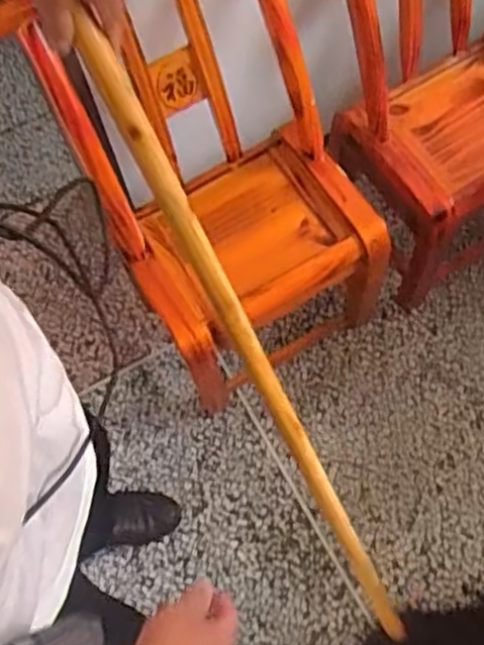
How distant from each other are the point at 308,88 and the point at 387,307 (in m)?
0.629

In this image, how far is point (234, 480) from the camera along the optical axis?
1516 millimetres

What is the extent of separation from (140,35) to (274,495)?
0.945 m

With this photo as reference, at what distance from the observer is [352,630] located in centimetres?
137.4

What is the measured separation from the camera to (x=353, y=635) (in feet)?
4.492

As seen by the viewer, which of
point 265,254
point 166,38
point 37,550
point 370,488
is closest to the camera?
point 37,550

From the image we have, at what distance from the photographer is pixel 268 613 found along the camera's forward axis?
1404 mm

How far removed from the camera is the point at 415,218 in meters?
1.287

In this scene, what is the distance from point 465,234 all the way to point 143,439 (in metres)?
0.969

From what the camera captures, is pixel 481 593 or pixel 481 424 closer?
pixel 481 593

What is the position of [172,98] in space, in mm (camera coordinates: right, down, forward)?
(-122, -395, 1214)

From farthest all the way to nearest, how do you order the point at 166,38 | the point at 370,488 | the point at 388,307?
the point at 388,307 → the point at 370,488 → the point at 166,38

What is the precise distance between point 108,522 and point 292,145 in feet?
2.791

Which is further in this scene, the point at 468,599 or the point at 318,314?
the point at 318,314

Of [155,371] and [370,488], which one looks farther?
[155,371]

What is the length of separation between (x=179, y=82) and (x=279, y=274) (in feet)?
1.247

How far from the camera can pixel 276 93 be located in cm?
134.7

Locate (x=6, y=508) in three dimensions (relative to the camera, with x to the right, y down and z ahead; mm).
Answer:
(-140, 110, 415)

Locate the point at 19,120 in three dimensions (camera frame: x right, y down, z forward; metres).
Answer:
(-0.791, -0.722, 2.466)

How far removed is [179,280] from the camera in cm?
122.4

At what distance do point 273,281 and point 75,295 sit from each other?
2.444 ft

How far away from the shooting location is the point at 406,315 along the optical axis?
5.464 ft

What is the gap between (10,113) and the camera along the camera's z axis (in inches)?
99.44
